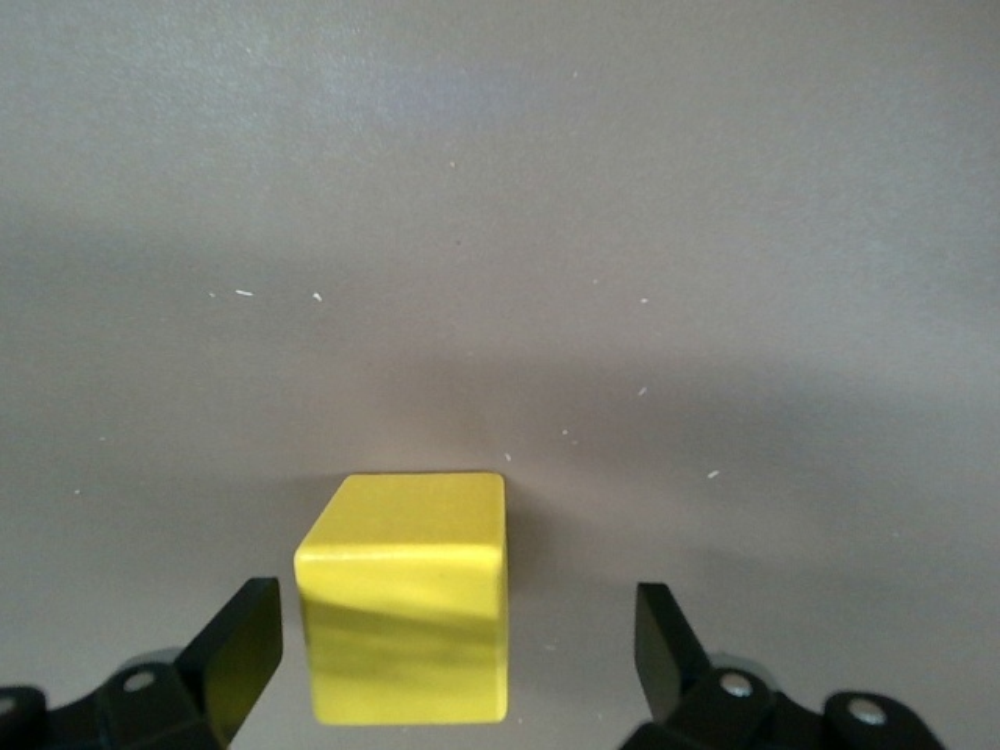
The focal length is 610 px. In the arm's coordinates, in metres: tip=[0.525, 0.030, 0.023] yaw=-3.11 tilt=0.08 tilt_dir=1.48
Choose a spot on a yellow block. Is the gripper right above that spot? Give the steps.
Yellow block: pixel (400, 563)
Going straight down, the gripper lands at: (464, 597)
Error right in the picture ≈ -0.013 m
Error up in the picture ≈ 0.019 m
Picture right, in the arm's axes = (cos(yaw), sin(yaw)) = (cos(-3.11), sin(-3.11)) = (-1.000, -0.032)
Picture up, in the arm's axes = (-sin(yaw), cos(yaw)) = (0.032, -1.000)
Move = error right × picture right + error up × picture up = -0.013 × (-1.000, -0.032) + 0.019 × (0.032, -1.000) = (0.014, -0.019) m
Goal = tip + move = (0.525, 0.030) + (0.014, -0.019) = (0.539, 0.011) m
Distance to move = √(0.014² + (-0.019)²) = 0.024 m
Lined up (within 0.02 m)? 0.024 ≥ 0.02, so no
